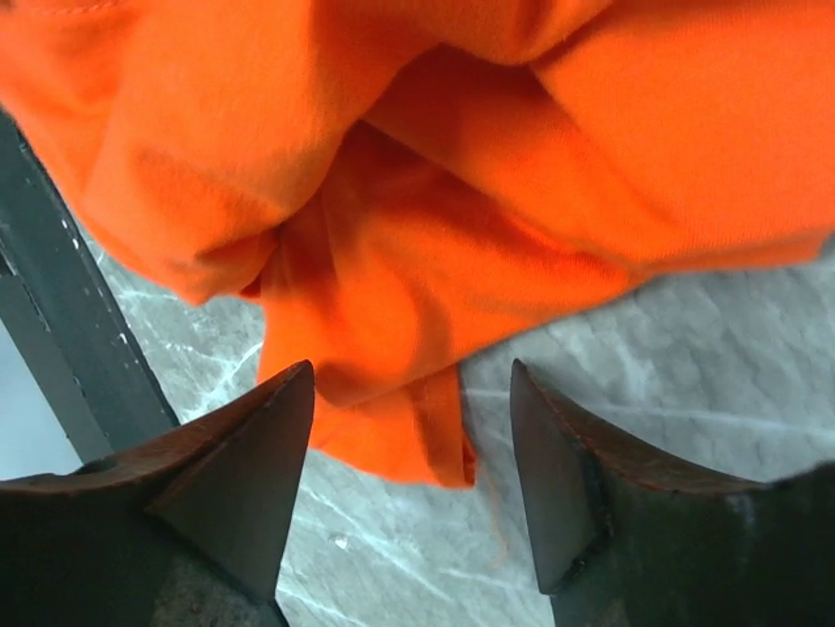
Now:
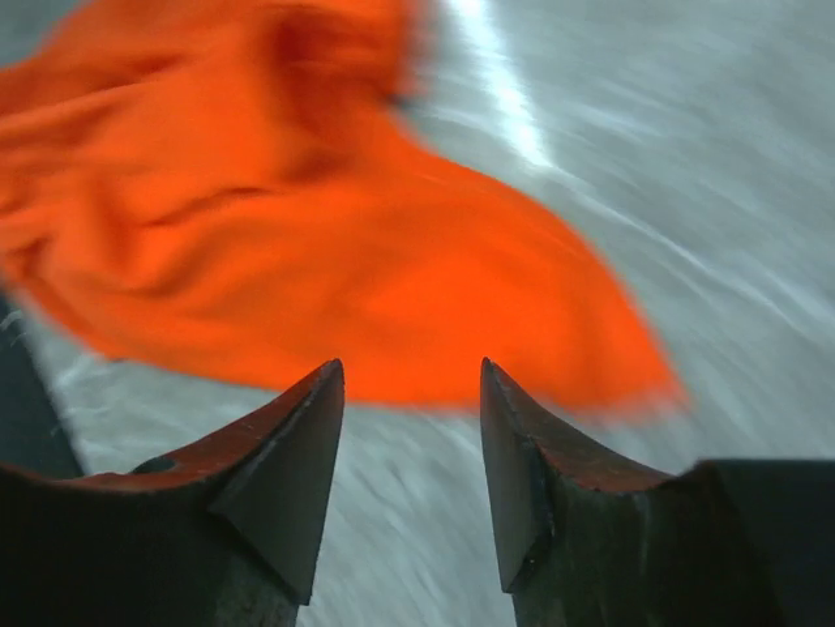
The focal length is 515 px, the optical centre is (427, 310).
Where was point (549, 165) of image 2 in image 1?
out of view
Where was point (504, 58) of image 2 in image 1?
out of view
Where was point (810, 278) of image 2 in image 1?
out of view
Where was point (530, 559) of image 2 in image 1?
on the gripper
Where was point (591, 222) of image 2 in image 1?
out of view
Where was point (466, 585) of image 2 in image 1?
out of view
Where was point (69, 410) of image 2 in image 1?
hidden
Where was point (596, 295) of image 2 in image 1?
out of view
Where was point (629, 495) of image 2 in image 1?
on the gripper
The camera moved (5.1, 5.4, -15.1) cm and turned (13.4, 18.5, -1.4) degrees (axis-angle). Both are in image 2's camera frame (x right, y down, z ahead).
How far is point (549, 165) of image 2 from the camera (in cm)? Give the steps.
In image 1: out of view, so can't triangulate
Depth by eye ≈ 26.2 cm
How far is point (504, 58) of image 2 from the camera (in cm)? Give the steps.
In image 1: out of view, so can't triangulate
Depth by eye ≈ 26.2 cm
